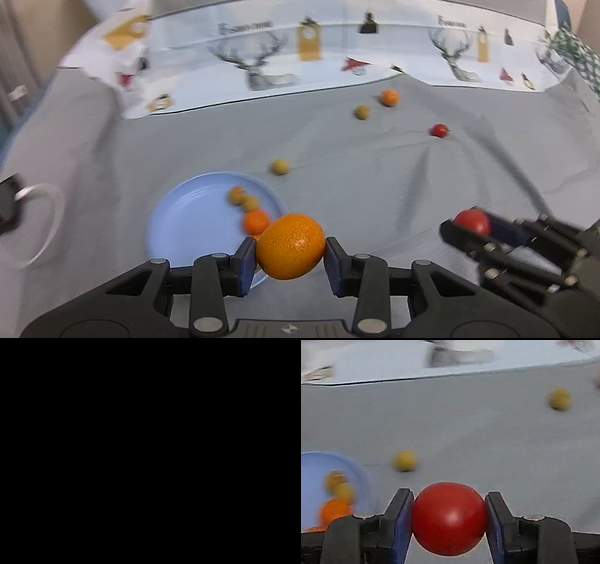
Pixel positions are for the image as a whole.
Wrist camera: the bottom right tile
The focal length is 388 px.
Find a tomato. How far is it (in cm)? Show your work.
Position in the image: (450, 518)
Endpoints: (449, 482), (449, 556)
Size in the image = 556 - 482 = 74 px
True size ≈ 2.5 cm
Distance from the camera = focal length · true size / size in the image = 388 · 2.5 / 74 = 13.1 cm
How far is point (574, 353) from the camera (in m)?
0.599
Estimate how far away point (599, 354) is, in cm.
57.9
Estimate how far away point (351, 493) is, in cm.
40.7
